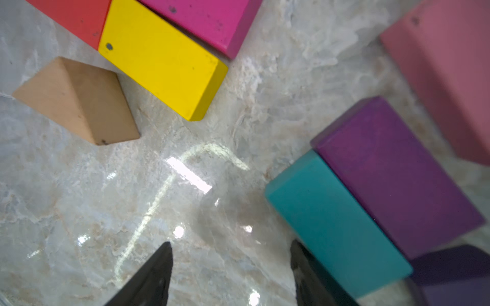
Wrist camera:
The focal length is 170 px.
Using the camera on my hand, how far up or down is the matte teal rectangular block at column 334, row 222 from where I point?
It's 1.2 inches up.
From the end effector's own viewpoint, up or down to point at the purple rectangular block at column 392, row 169?
Go up to aim at the purple rectangular block at column 392, row 169.
Which way should the end effector shift to line up with the purple rectangular block at column 392, row 169, left or right?
right
sideways move needed to align with the matte teal rectangular block at column 334, row 222?
I'd say 1.7 inches right.
Estimate the distance between the camera and the matte teal rectangular block at column 334, row 222.
The matte teal rectangular block at column 334, row 222 sits about 2.9 inches away.
